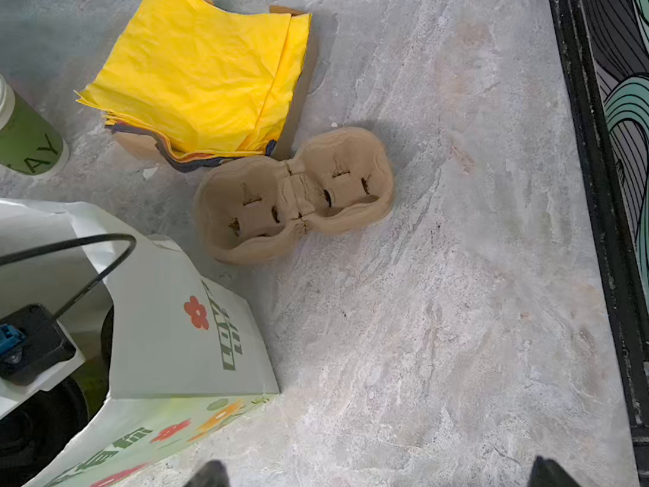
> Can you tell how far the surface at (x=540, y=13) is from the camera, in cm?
About 57.3 cm.
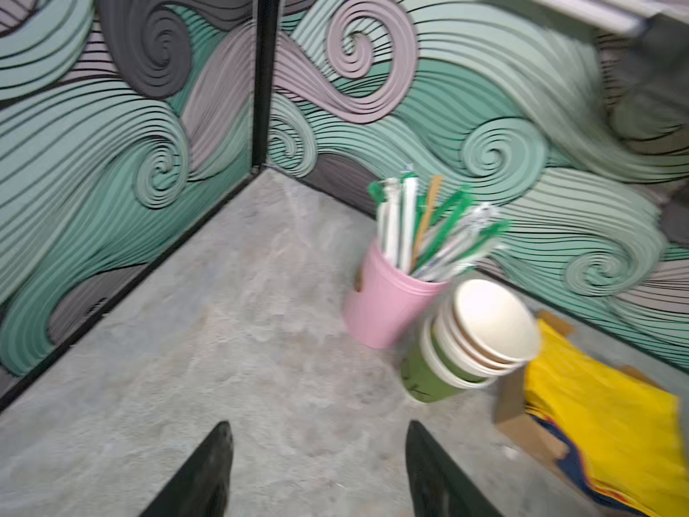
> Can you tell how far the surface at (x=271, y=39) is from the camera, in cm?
About 50.2 cm.
